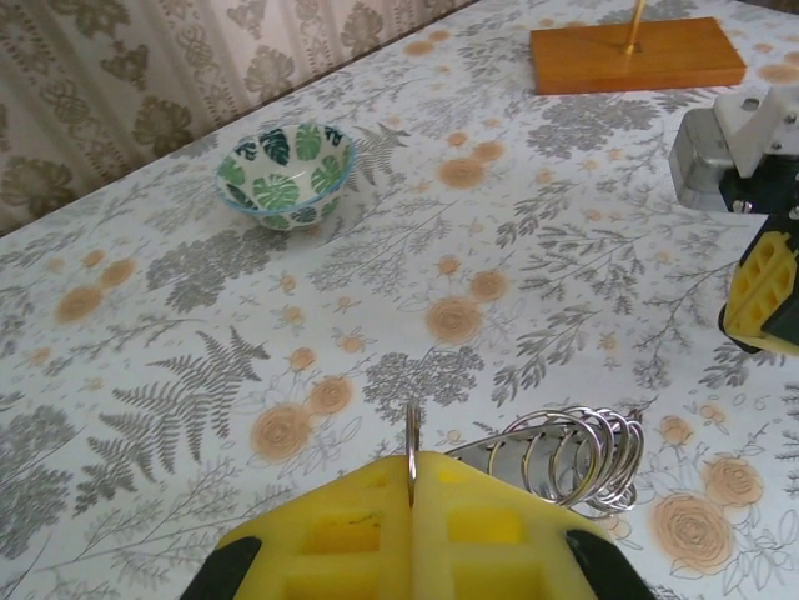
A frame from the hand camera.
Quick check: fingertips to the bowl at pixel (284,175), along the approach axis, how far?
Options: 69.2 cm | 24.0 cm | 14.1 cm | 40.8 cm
40.8 cm
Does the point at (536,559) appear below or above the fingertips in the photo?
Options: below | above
below
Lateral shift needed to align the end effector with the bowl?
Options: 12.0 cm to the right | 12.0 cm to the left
12.0 cm to the left
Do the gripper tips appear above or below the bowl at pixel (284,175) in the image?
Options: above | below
below
